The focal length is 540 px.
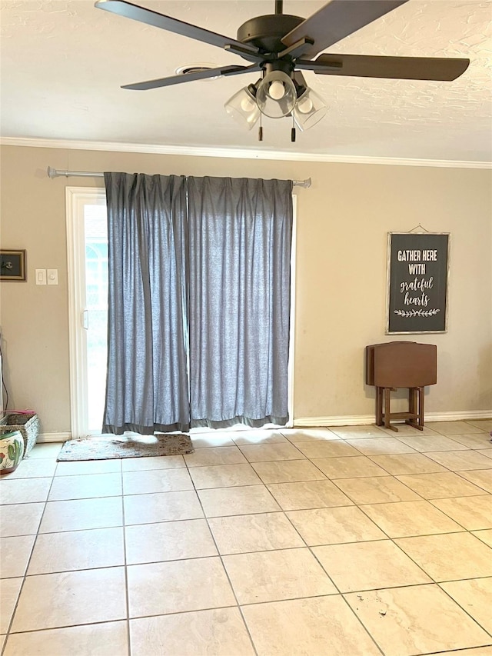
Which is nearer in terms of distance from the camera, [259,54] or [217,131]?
[259,54]

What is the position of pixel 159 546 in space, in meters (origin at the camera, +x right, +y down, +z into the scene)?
(-0.41, 1.03, 2.56)

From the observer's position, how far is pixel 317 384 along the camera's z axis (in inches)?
179

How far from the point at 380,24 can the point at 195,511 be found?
244cm

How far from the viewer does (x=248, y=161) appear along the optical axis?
429 cm

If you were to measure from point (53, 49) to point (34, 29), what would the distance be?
193 millimetres

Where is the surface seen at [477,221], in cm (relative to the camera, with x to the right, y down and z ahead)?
(202, -93, 475)

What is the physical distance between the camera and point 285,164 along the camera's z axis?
435cm

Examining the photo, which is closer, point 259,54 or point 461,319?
point 259,54

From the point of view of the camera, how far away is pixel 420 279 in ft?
15.3

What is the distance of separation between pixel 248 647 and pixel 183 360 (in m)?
2.42

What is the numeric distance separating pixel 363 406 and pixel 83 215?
276cm

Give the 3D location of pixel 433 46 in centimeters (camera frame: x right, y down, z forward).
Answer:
(79, -119, 230)

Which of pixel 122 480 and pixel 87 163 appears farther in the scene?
pixel 87 163

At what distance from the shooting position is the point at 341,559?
2.46 m

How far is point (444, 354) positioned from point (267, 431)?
1.72m

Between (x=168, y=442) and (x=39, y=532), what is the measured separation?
1.48 m

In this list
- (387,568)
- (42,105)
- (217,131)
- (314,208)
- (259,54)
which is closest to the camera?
(259,54)

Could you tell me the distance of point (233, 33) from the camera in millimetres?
2205

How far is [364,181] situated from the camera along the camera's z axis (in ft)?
14.7

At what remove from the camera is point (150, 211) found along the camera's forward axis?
3975 millimetres

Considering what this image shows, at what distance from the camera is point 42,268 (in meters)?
3.99

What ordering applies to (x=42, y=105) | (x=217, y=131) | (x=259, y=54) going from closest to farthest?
(x=259, y=54), (x=42, y=105), (x=217, y=131)
